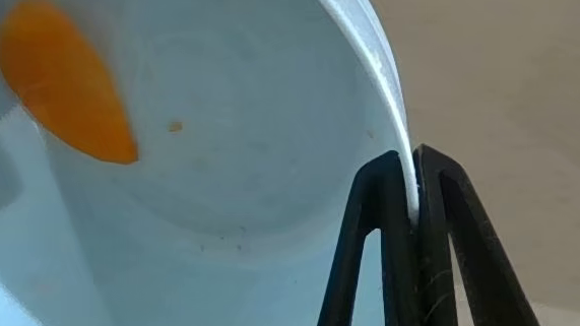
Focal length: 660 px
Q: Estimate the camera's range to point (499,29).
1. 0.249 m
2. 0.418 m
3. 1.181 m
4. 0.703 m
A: 2
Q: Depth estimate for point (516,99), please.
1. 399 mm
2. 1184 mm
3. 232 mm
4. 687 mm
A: 1
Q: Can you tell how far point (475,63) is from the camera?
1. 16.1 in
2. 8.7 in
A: 1
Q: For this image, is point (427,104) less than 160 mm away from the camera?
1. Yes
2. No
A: 2
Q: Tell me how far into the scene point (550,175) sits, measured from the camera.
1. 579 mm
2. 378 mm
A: 2
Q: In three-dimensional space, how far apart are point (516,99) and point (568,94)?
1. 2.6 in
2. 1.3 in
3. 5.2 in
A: 2
